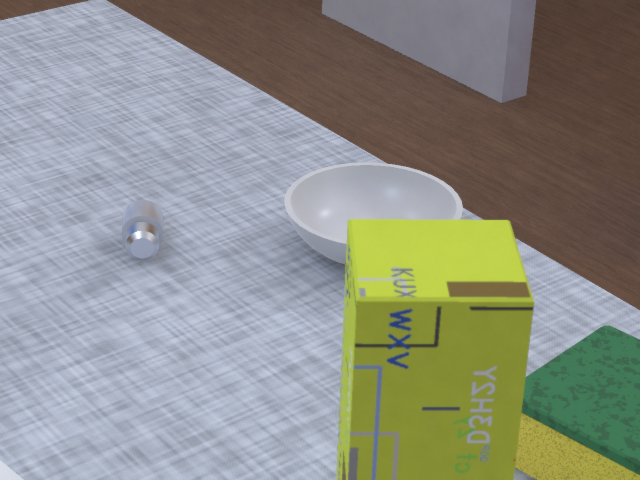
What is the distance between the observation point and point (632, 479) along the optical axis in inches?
22.14

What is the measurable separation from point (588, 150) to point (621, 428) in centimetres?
247.0

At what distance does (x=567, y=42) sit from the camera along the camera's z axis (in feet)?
11.44

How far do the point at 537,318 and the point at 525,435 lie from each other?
120 millimetres

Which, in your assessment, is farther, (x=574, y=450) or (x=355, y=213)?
(x=355, y=213)

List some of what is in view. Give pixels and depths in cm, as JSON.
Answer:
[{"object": "bowl", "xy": [363, 198], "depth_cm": 78.0}]

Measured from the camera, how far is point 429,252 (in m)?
0.37

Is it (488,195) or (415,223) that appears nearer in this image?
(415,223)

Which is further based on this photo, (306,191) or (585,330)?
(306,191)

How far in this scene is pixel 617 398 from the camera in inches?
23.32

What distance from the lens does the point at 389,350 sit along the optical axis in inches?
14.06

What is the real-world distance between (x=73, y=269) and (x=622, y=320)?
0.858 feet

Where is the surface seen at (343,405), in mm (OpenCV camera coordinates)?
(6, 43, 395)

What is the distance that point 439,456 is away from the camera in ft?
1.22

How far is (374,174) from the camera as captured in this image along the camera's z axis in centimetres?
78.1

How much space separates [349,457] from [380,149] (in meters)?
2.61

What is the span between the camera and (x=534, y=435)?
59.0 cm

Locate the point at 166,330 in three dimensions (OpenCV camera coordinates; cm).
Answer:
(-6.9, 4.1, 68.7)
